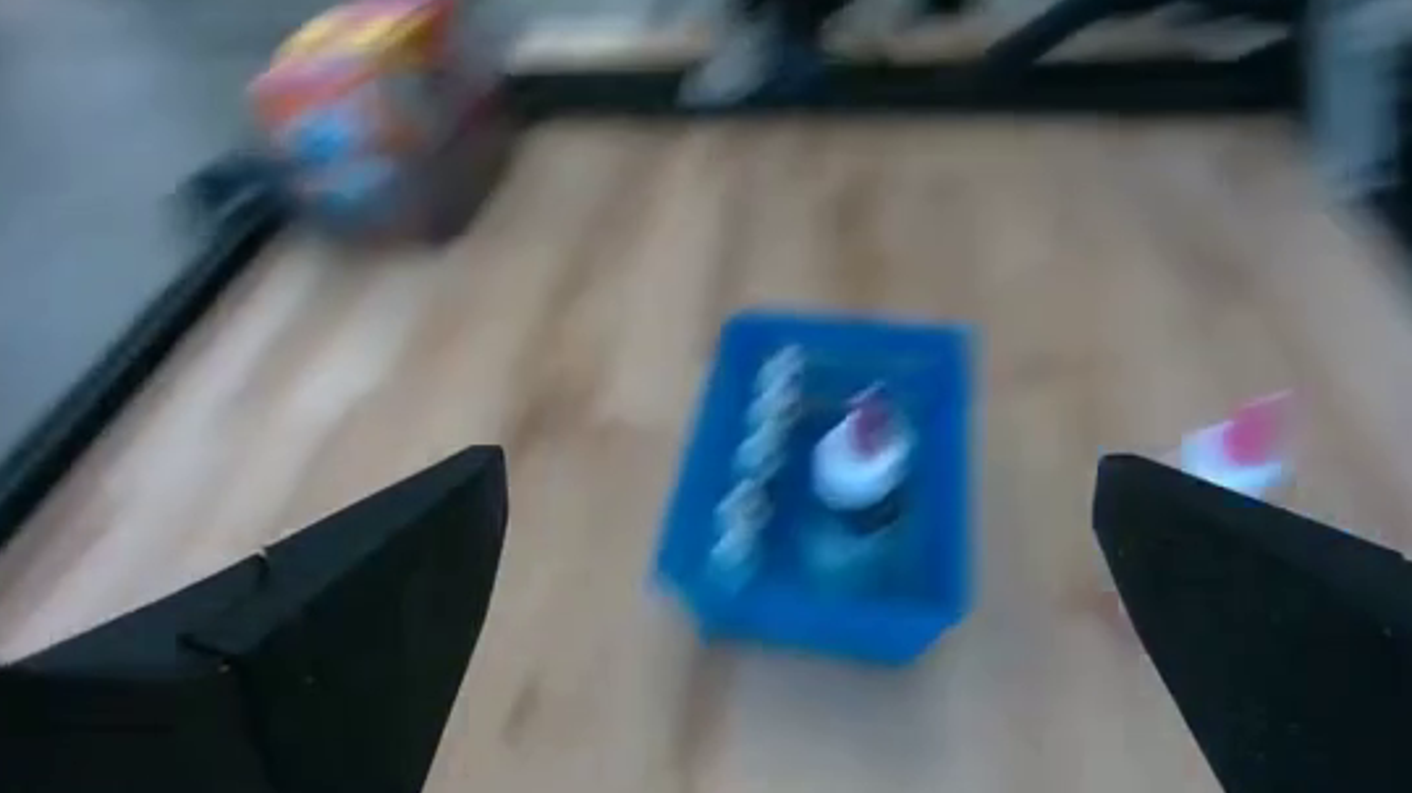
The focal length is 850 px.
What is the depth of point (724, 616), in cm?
32.7
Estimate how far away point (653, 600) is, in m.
0.36
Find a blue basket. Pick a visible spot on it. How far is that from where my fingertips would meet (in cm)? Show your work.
Where the fingertips would meet: at (806, 485), depth ≈ 11.0 cm
Blue basket: at (776, 608), depth ≈ 31.4 cm
Ahead = object depth − fingertip depth = 31.4 − 11.0 = 20.4 cm
Right of the fingertips ≈ 0.8 cm
Down from the fingertips ≈ 8.1 cm
Distance = √(ahead² + right² + down²) = √(20.4² + 0.8² + 8.1²) = 22.0 cm
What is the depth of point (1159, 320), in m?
0.47
